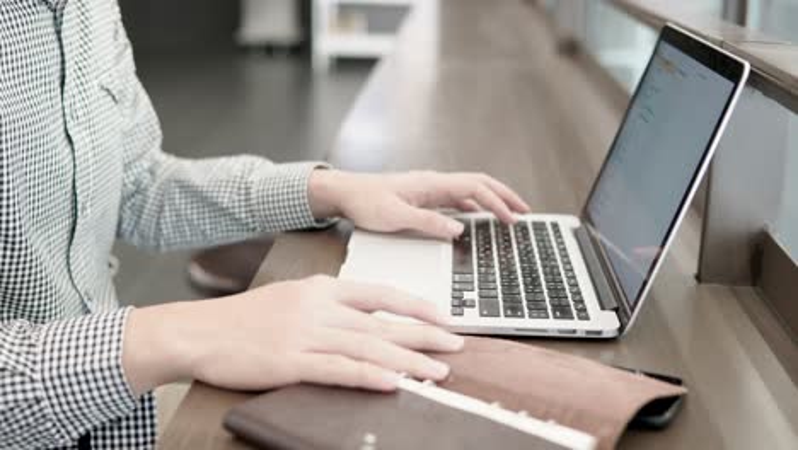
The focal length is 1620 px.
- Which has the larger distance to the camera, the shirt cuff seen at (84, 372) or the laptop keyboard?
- the laptop keyboard
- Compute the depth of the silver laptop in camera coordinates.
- approximately 1.44 m
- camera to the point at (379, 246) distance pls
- approximately 1.44 m
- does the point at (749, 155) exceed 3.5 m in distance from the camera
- no
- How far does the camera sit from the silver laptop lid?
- approximately 1.32 m
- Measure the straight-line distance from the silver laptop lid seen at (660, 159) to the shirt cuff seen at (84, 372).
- approximately 0.50 m
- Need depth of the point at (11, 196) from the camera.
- approximately 1.34 m
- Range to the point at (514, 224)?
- approximately 1.50 m
